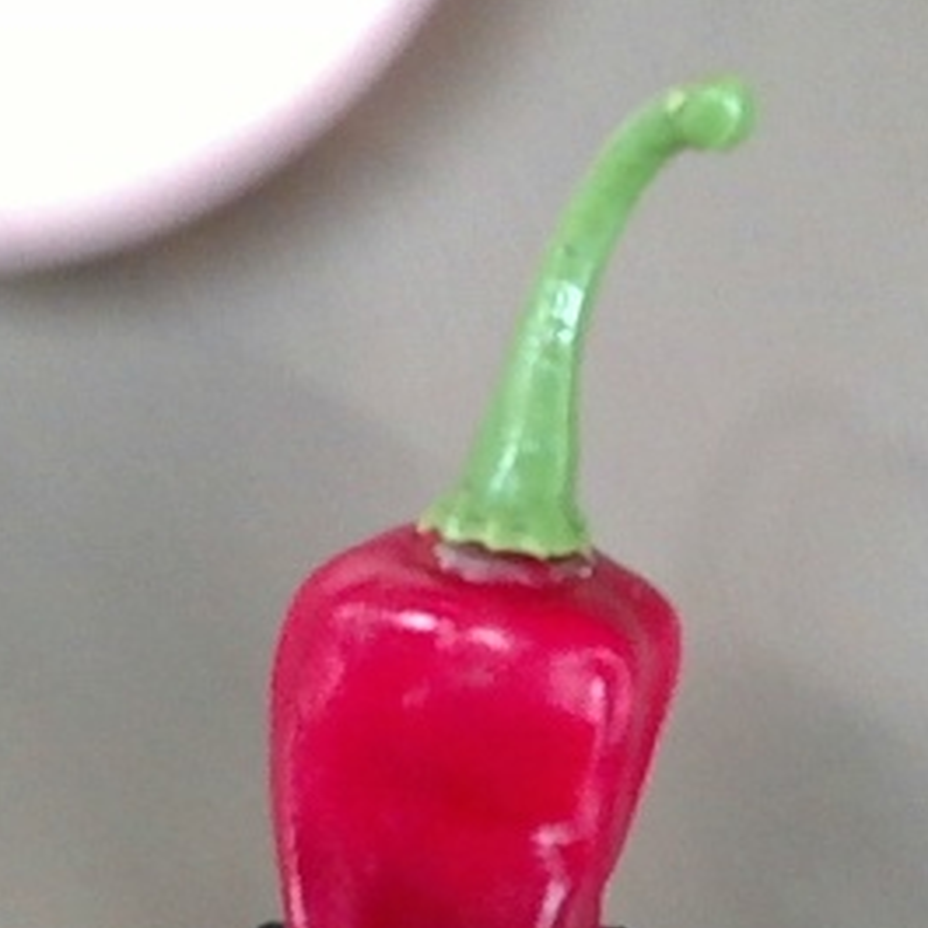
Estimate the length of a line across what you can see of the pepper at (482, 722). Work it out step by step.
Actual size ≈ 3.5 cm
Edge pixels: (274, 695), (652, 744)
Size in the image = √((652 - 274)² + (744 - 695)²) = 381 px
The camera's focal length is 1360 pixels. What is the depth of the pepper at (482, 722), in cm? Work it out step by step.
Distance = focal length × actual size / size in the image = 1360 × 3.5 / 381 = 12.5 cm
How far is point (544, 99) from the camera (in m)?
0.237
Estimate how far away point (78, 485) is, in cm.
25.1
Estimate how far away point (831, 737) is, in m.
0.240
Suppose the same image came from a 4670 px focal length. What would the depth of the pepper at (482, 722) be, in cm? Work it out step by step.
Distance = focal length × actual size / size in the image = 4670 × 3.5 / 381 = 42.9 cm
